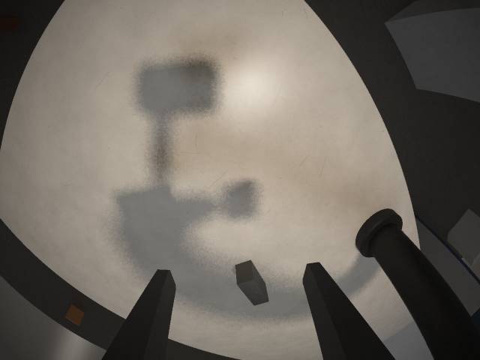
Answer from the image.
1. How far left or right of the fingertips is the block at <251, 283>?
Right 2.1 cm.
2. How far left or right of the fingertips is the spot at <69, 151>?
Left 20.8 cm.
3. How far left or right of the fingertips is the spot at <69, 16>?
Left 19.1 cm.
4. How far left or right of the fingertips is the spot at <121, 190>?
Left 14.0 cm.
